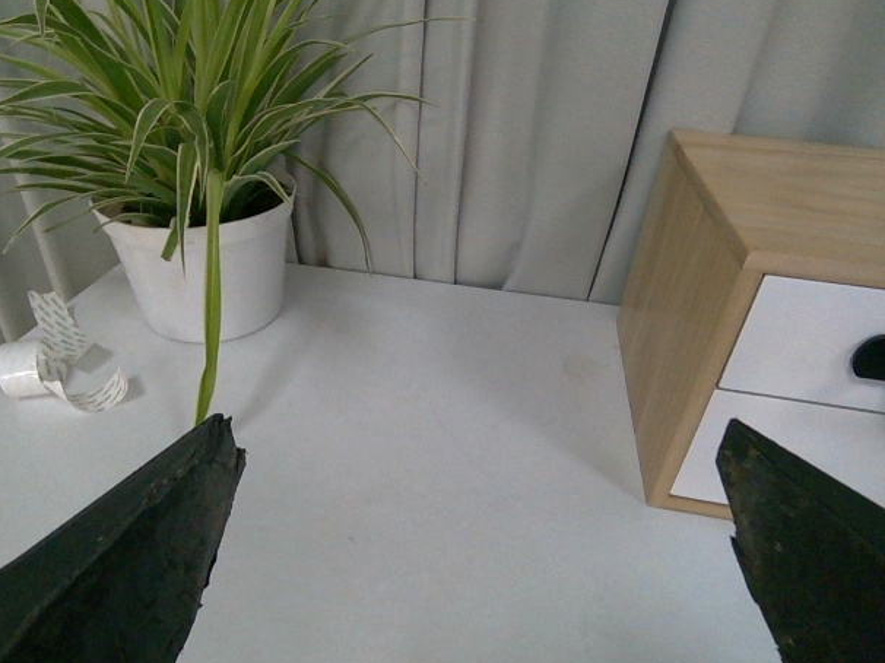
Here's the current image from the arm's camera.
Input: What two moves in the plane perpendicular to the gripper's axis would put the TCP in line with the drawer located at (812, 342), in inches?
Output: Right 8.6 inches, down 4.1 inches
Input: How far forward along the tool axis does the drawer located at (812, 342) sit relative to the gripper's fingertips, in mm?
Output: Around 205 millimeters
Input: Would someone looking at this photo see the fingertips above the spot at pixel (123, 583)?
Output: Yes
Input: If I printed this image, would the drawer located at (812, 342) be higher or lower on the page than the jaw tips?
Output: Higher
